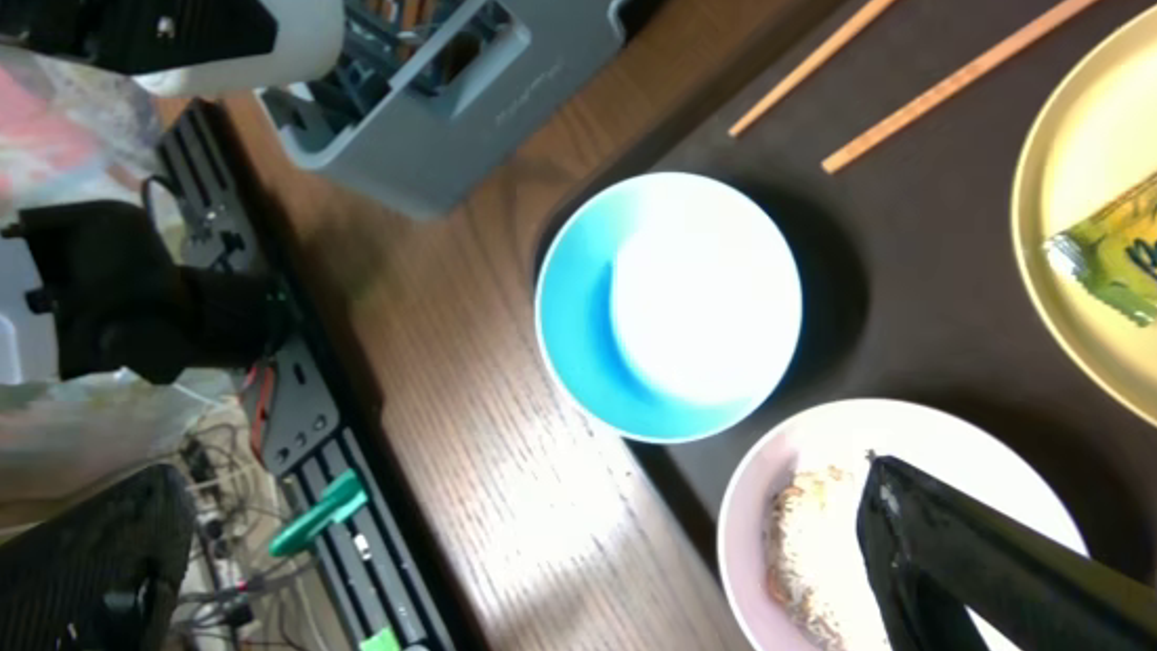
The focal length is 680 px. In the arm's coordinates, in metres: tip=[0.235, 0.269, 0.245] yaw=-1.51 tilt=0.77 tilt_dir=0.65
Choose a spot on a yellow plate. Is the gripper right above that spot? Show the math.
Yellow plate: at (1111, 127)
Where the gripper would land: (758, 442)
Gap right in the image ≈ 0.136 m
Gap up in the image ≈ 0.124 m
Image right, in the arm's axes = (cos(yaw), sin(yaw)) = (cos(-1.51), sin(-1.51)) = (0.061, -0.998)
Image up, in the arm's axes = (-sin(yaw), cos(yaw)) = (0.998, 0.061)
Move = gap right × image right + gap up × image up = 0.136 × (0.061, -0.998) + 0.124 × (0.998, 0.061) = (0.132, -0.128) m
Target = tip + move = (0.235, 0.269) + (0.132, -0.128) = (0.367, 0.141) m
Length of the move = √(0.132² + (-0.128)²) = 0.184 m
Lined up (within 0.02 m)? 0.184 ≥ 0.02, so no
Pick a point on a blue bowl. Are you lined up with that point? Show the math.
Blue bowl: at (668, 288)
Where the gripper would land: (758, 442)
Gap right in the image ≈ -0.045 m
Gap up in the image ≈ 0.072 m
Image right, in the arm's axes = (cos(yaw), sin(yaw)) = (cos(-1.51), sin(-1.51)) = (0.061, -0.998)
Image up, in the arm's axes = (-sin(yaw), cos(yaw)) = (0.998, 0.061)
Move = gap right × image right + gap up × image up = -0.045 × (0.061, -0.998) + 0.072 × (0.998, 0.061) = (0.069, 0.049) m
Target = tip + move = (0.235, 0.269) + (0.069, 0.049) = (0.304, 0.318) m
Length of the move = √(0.069² + 0.049²) = 0.085 m
Lined up (within 0.02 m)? 0.085 ≥ 0.02, so no
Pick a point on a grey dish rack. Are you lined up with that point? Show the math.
Grey dish rack: at (463, 95)
Where the gripper would land: (758, 442)
Gap right in the image ≈ -0.133 m
Gap up in the image ≈ 0.171 m
Image right, in the arm's axes = (cos(yaw), sin(yaw)) = (cos(-1.51), sin(-1.51)) = (0.061, -0.998)
Image up, in the arm's axes = (-sin(yaw), cos(yaw)) = (0.998, 0.061)
Move = gap right × image right + gap up × image up = -0.133 × (0.061, -0.998) + 0.171 × (0.998, 0.061) = (0.163, 0.143) m
Target = tip + move = (0.235, 0.269) + (0.163, 0.143) = (0.398, 0.412) m
Length of the move = √(0.163² + 0.143²) = 0.217 m
Lined up (within 0.02 m)? 0.217 ≥ 0.02, so no
